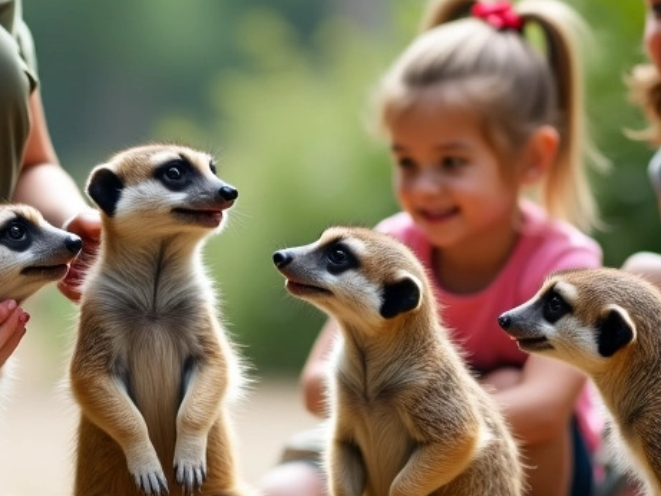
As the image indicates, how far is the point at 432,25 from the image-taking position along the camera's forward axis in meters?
4.78

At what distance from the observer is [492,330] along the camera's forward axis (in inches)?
165

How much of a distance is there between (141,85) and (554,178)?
60.3 feet

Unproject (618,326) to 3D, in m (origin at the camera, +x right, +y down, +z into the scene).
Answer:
(0.51, 0.14, 3.23)

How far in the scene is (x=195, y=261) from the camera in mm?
3474

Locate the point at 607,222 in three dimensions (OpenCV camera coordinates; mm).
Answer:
(1140, -105, 7561)

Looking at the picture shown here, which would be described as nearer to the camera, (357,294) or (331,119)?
(357,294)

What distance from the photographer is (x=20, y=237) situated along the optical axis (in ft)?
10.6

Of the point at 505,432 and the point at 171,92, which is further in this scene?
the point at 171,92

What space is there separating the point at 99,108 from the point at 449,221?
1845cm

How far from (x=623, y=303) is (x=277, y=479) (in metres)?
1.37

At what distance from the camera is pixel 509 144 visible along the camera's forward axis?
4.25m

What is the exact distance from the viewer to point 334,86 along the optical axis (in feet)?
37.2

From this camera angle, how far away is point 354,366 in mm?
3449

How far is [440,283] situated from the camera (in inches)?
171

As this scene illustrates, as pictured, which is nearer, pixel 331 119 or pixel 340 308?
pixel 340 308

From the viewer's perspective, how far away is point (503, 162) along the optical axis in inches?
168

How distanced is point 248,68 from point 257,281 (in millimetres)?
12655

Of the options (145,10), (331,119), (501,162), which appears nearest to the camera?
(501,162)

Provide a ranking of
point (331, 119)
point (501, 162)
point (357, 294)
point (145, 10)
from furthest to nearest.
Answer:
1. point (145, 10)
2. point (331, 119)
3. point (501, 162)
4. point (357, 294)

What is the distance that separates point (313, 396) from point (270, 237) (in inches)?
253

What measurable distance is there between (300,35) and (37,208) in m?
19.5

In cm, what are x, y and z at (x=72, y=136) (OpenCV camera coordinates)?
(-322, -139, 2240)
